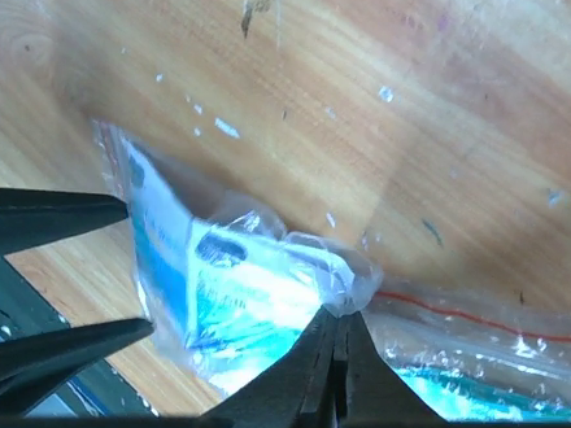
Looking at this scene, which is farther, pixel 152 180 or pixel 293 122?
pixel 152 180

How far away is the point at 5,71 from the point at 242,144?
0.124 meters

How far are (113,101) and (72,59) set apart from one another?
21 millimetres

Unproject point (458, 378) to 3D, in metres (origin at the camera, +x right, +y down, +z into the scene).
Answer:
(0.043, 0.041, 0.133)

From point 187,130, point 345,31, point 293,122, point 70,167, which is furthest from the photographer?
point 70,167

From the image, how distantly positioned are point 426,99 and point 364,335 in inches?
1.98

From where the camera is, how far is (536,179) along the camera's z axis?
10.0cm

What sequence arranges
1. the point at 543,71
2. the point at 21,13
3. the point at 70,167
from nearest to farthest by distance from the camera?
1. the point at 543,71
2. the point at 21,13
3. the point at 70,167

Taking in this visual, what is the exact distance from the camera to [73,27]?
7.19 inches

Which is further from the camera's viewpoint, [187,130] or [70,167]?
[70,167]

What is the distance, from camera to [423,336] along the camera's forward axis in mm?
136

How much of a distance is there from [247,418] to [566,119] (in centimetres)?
7.1

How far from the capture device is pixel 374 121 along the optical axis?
0.120 metres

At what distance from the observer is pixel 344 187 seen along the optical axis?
0.135 meters

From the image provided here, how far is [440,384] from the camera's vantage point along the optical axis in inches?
5.39

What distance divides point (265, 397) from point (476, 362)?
2.61 inches

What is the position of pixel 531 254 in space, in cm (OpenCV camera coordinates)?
(5.0, 0.8, 10.8)

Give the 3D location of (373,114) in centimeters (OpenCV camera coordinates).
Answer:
(1.9, -2.1, 12.0)

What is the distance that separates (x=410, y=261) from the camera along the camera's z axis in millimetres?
132

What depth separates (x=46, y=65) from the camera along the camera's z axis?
206 millimetres

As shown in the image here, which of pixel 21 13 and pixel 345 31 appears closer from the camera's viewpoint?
pixel 345 31

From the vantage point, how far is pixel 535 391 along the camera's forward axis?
0.395 feet

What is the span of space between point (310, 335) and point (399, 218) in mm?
34
